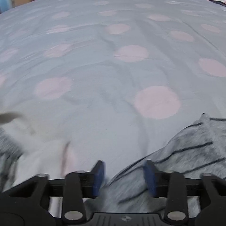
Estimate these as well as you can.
Estimate depth: the dotted bedsheet @ (124, 71). [cm] Number only. -> 30.8
What distance is the spot at pixel (156, 46) from the camera at (cm)? Number only. -> 36.1
Quick one: depth of the spot at pixel (130, 0) (cm)? Number only. -> 61.3
What's the 3D distance the dotted bedsheet @ (124, 71) to the spot at pixel (130, 0) (cm)? Number only. -> 49.7
For this photo, is the spot at pixel (55, 111) or the spot at pixel (68, 14) closer to the camera? -> spot at pixel (55, 111)
How much more depth does the spot at pixel (14, 125) have than the spot at pixel (6, 199) (cm)? Number only. -> 15.0
The spot at pixel (137, 60) is how far from the camera (cm)? Number only. -> 32.9
